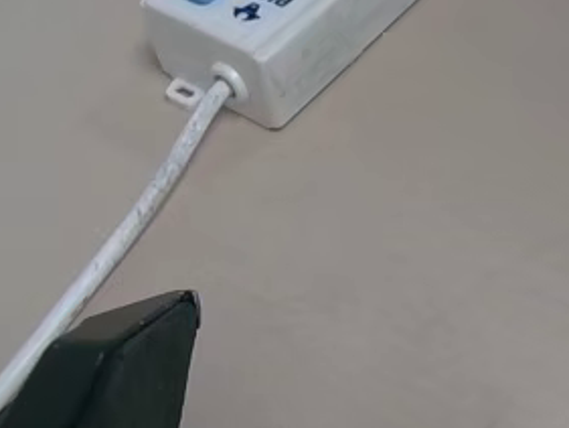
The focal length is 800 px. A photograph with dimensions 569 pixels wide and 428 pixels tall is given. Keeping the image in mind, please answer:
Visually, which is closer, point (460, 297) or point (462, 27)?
point (460, 297)

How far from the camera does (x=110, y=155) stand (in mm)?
293

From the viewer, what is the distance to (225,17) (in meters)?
0.27

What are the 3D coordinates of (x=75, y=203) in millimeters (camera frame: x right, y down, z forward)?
(-70, -3, 281)

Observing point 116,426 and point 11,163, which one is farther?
point 11,163

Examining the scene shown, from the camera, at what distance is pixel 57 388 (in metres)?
0.07

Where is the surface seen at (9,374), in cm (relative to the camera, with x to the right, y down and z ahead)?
(-7.7, 4.5, 23.2)

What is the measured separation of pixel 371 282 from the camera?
0.787 feet

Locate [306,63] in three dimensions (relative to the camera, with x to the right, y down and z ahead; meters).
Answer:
(0.008, -0.050, 0.272)

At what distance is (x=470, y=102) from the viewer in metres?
0.28

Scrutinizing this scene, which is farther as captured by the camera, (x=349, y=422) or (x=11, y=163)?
(x=11, y=163)

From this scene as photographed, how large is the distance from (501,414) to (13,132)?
205mm

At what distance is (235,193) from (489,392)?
108 millimetres

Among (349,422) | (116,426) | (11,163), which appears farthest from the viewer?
(11,163)

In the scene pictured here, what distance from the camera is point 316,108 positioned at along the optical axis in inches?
11.36

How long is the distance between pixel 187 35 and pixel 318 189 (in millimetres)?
67

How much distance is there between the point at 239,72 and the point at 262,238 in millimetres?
54

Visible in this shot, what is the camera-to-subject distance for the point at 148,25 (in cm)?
28.4

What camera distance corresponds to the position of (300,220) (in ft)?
0.85

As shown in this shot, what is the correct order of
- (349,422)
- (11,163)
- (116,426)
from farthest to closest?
(11,163)
(349,422)
(116,426)

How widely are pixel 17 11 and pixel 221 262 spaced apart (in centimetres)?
16.9

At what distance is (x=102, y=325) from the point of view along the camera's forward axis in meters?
0.09
